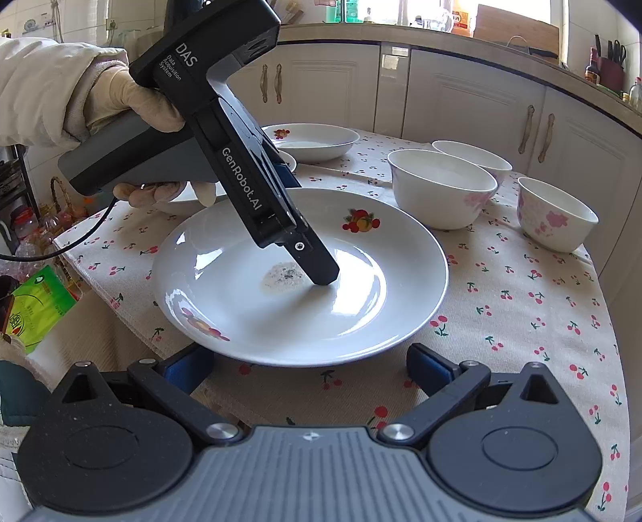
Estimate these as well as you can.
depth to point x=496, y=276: 21.3 centimetres
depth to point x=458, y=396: 6.9 centimetres
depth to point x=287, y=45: 75.8 centimetres
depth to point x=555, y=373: 13.4 centimetres
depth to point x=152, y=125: 14.6 centimetres
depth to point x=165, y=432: 5.2 centimetres
